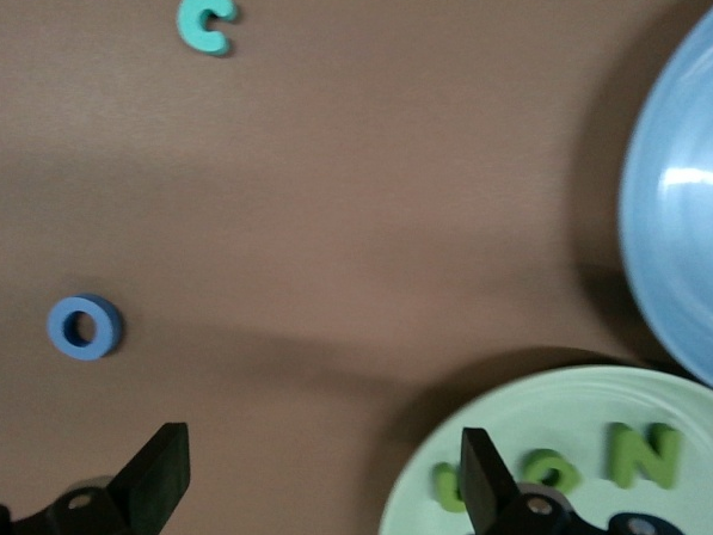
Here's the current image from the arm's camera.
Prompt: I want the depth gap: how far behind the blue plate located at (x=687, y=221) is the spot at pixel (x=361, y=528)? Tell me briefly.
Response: 4.3 cm more distance.

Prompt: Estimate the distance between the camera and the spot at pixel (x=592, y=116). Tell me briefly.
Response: Somewhere near 20.6 cm.

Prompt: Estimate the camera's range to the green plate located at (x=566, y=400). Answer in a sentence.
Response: The depth is 21.9 cm.

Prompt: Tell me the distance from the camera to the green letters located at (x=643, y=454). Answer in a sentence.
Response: That's 21.9 cm.

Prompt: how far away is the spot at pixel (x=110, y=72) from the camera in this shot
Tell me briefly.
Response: Roughly 21.0 cm.

